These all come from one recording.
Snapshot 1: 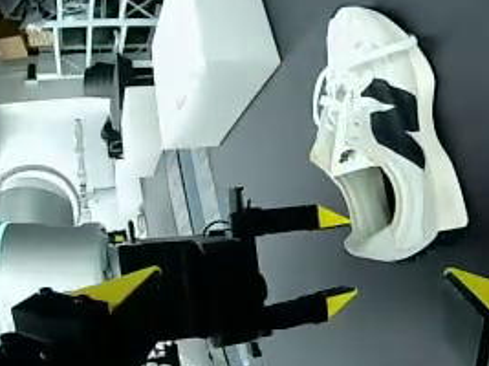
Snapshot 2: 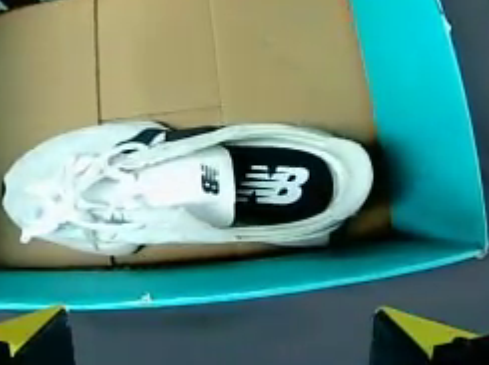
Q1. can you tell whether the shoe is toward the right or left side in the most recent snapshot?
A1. left

